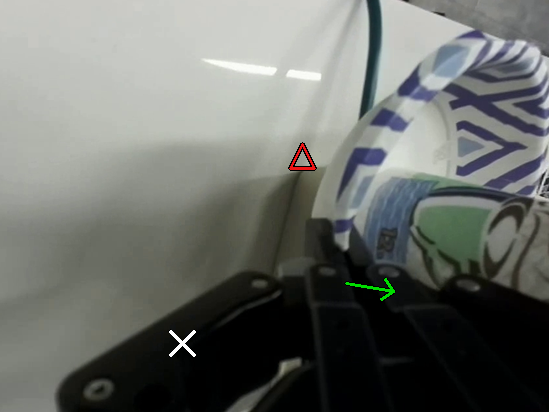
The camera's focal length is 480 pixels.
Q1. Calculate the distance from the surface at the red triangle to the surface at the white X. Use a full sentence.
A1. The estimated distance from the surface at the white X to the surface at the red triangle is 10.5 inches.

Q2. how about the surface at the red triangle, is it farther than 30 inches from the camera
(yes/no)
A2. no

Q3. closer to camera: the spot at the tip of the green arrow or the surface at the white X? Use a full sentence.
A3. Of the spot at the tip of the green arrow and the surface at the white X, the one in front from the camera's view is the surface at the white X.

